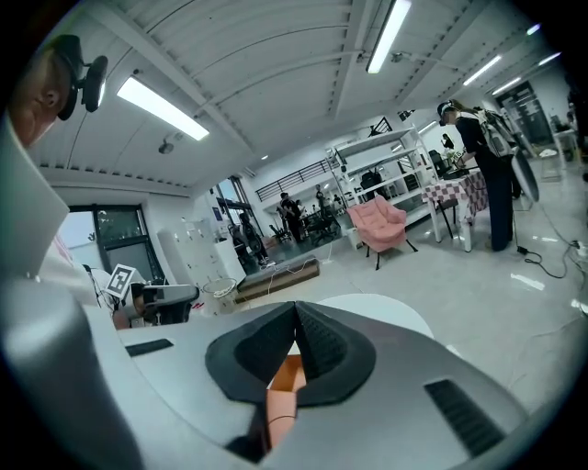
**Let me know the depth of point (315, 128).**
roughly 2.71 m

**Straight-line distance, point (258, 140) to point (277, 271)?**
roughly 2.94 m

**Point (246, 154) — depth?**
roughly 2.86 m

**Would you say point (292, 352) is behind point (330, 271), depth-wise, from the camera's view? Answer yes or no.**
no

**Let me know the depth of point (258, 140).**
roughly 2.70 m

